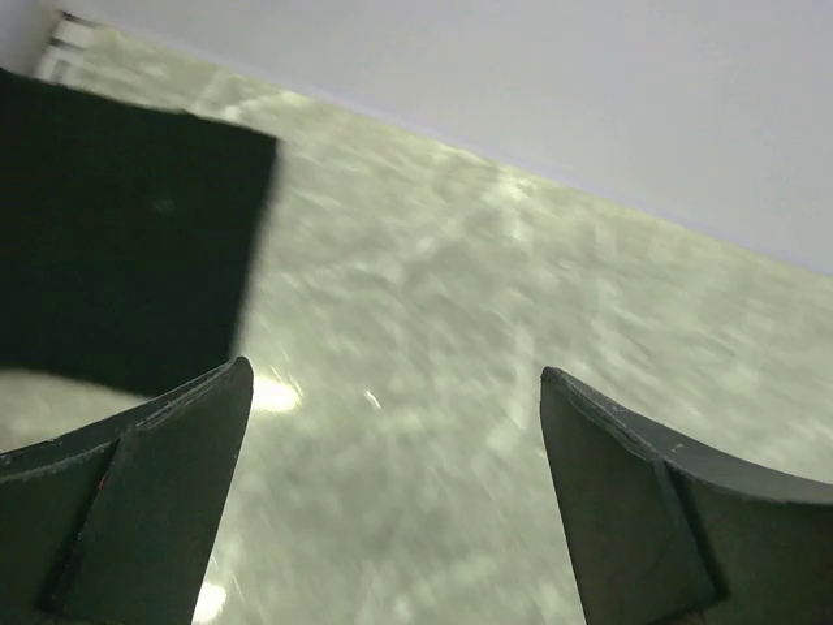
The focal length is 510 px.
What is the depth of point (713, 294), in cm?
59.3
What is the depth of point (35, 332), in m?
0.36
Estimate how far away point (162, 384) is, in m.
0.38
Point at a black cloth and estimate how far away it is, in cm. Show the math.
Position in the image: (132, 208)
Endpoints: (78, 378), (140, 109)
Span in the image = √((140 - 78)² + (378 - 109)²) = 276 px
Real span ≈ 22.0 cm
Depth = focal length × real span / span in the image = 510 × 22.0 / 276 = 40.7 cm
